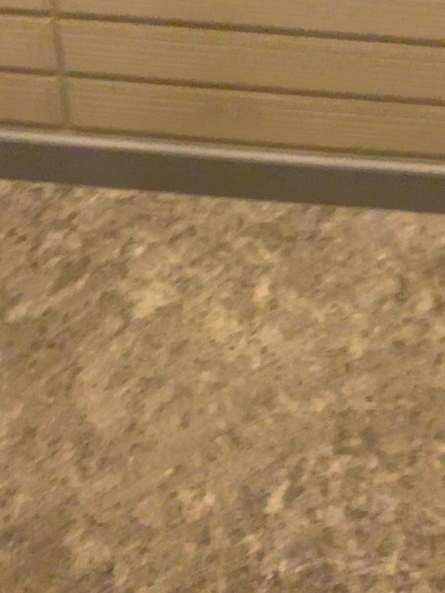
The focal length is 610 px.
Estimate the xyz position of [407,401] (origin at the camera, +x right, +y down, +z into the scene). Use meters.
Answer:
(0.75, 0.43, 2.47)

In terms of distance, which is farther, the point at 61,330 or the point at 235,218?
the point at 235,218

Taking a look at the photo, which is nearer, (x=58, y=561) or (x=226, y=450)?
(x=58, y=561)

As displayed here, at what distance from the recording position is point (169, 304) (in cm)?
290

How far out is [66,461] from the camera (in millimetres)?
2146

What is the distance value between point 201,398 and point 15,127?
2.10 metres

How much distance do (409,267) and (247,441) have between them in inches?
60.9

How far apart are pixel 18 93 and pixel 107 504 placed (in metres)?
2.44

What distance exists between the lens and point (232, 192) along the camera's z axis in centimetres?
369

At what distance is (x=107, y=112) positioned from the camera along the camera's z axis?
346 cm

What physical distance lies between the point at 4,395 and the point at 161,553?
0.92 meters

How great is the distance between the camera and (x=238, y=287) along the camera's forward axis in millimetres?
3045

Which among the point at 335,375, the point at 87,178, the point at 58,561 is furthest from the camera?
the point at 87,178

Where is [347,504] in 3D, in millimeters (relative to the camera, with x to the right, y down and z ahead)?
(426, 710, 2063)

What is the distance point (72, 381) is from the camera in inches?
96.9

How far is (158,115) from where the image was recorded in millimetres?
3446

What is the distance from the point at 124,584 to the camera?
181 cm

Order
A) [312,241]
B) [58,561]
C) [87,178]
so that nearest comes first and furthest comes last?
[58,561], [312,241], [87,178]

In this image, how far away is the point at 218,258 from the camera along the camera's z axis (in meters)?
3.23

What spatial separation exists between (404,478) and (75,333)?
1.49m

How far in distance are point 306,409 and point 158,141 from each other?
6.19ft

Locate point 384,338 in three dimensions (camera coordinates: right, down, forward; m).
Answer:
(0.74, 0.19, 2.78)

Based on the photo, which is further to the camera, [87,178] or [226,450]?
[87,178]
